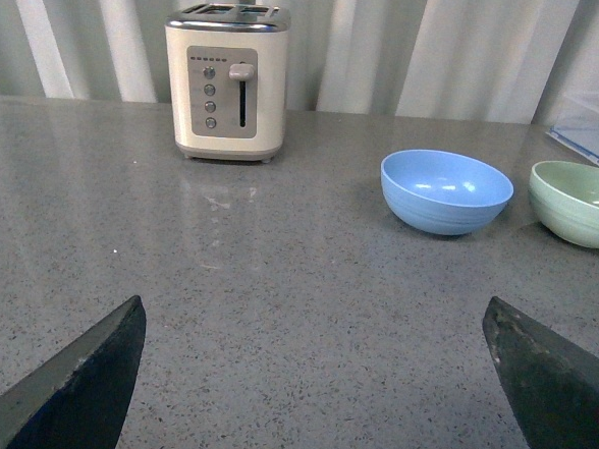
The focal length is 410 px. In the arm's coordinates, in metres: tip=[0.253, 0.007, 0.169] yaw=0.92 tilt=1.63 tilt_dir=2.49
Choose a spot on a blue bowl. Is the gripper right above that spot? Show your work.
Blue bowl: pixel (446, 193)
Where the gripper would land: below the picture
Error right in the picture ~ 0.198 m
Error up in the picture ~ 0.358 m
Picture right, in the arm's axes = (cos(yaw), sin(yaw)) = (cos(0.92), sin(0.92)) = (0.606, 0.796)
Picture up, in the arm's axes = (-sin(yaw), cos(yaw)) = (-0.796, 0.606)
Move = error right * picture right + error up * picture up = 0.198 * (0.606, 0.796) + 0.358 * (-0.796, 0.606) = (-0.165, 0.375) m
New position = tip + move = (0.253, 0.007) + (-0.165, 0.375) = (0.088, 0.382) m
Distance to move = sqrt((-0.165)**2 + 0.375**2) = 0.410 m
Lined up (within 0.02 m)? 0.410 >= 0.02, so no
